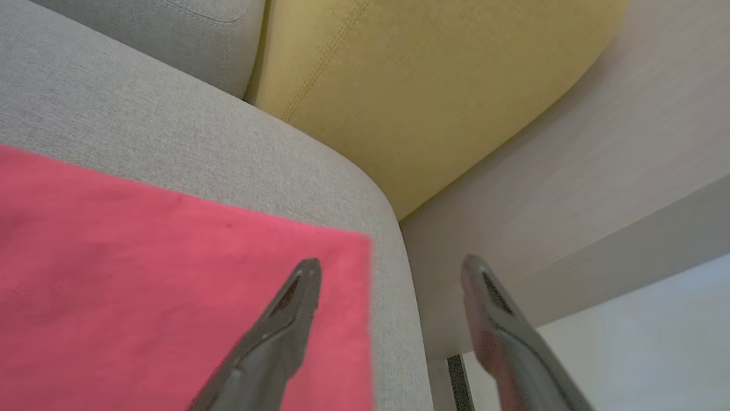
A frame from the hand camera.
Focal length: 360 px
1. The point at (258, 337) is how far from the camera? (Unit: cm) Round it.
8 centimeters
2. Who is nearer to the camera, the point at (116, 221) or the point at (135, 40)?
the point at (116, 221)
3. Depth to the point at (370, 33), please. (Unit: cm) Round it.
38 centimeters
4. Distance from the point at (521, 195) to the point at (370, 33)? (Unit: cm) Round it.
28 centimeters
5. 15 centimeters — is the point at (147, 234) closer than that to the camera? Reply YES or NO.
NO
6. the depth at the point at (676, 24)? (Unit: cm) Round it.
37 centimeters
7. the depth at the point at (521, 195)? (Unit: cm) Round it.
47 centimeters
8. How far is the point at (135, 40) from the point at (676, 24)? (Unit: cm) Round it.
58 centimeters
